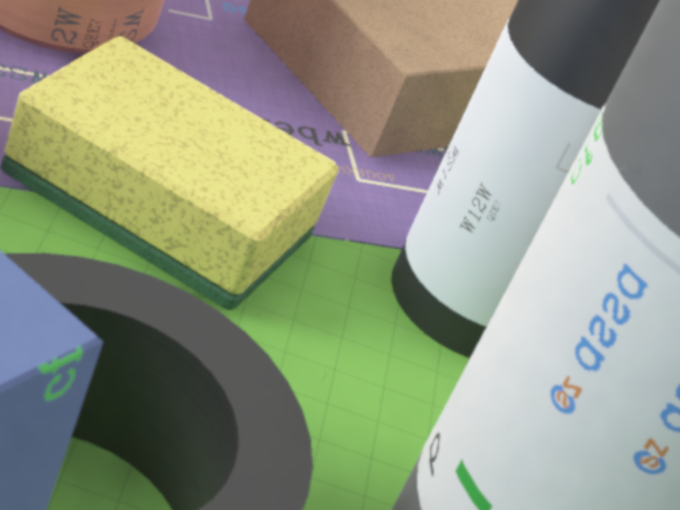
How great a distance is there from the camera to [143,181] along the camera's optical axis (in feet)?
1.617

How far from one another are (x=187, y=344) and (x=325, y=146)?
0.654 feet

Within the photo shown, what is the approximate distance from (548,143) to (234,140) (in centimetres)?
10.7

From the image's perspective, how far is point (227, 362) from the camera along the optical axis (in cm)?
41.1

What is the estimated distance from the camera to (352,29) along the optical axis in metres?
0.596

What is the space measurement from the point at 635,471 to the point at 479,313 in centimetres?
16.8

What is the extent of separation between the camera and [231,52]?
0.626 meters

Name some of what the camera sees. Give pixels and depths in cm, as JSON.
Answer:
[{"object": "sponge", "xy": [169, 169], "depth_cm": 49.4}, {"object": "box", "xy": [382, 31], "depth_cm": 59.6}]

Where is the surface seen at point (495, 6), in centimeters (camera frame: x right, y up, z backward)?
(6.4, 10.3, -64.7)

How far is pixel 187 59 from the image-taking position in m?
0.611

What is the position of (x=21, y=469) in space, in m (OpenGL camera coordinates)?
(-0.051, -0.035, -0.255)

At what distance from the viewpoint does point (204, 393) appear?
0.410 m

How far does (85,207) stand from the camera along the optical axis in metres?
0.509

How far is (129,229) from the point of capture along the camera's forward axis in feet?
1.653
